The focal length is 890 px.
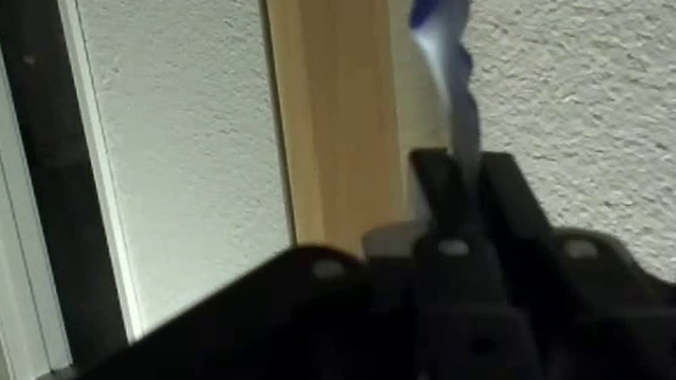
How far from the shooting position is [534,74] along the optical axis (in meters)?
0.431

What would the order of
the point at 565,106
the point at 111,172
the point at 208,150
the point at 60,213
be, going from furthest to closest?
the point at 60,213, the point at 111,172, the point at 208,150, the point at 565,106

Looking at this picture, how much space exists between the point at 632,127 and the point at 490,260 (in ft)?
0.950

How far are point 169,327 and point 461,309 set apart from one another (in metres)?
0.035

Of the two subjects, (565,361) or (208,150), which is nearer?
(565,361)

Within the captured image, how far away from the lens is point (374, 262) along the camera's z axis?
13.4cm

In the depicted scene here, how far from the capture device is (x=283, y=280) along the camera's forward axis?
119 millimetres

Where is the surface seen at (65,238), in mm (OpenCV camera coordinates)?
(-586, 102, 1922)

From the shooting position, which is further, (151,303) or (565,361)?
(151,303)

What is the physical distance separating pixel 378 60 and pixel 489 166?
29.5 centimetres

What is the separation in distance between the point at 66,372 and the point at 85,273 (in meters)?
0.279

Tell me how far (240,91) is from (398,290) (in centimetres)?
57.8

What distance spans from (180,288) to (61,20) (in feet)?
1.077

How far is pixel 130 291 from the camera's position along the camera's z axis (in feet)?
3.536

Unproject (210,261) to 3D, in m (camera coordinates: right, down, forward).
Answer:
(-0.121, 0.066, 0.848)

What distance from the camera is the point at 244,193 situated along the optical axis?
2.440 feet

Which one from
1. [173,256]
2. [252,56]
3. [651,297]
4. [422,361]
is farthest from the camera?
[173,256]

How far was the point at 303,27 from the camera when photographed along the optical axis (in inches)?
16.57

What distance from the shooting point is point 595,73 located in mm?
400

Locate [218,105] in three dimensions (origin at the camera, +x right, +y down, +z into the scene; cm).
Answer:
(-9.8, -7.0, 73.0)

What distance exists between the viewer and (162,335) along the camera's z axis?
10.7cm

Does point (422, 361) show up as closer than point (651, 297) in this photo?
Yes

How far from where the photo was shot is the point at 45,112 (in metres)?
1.835
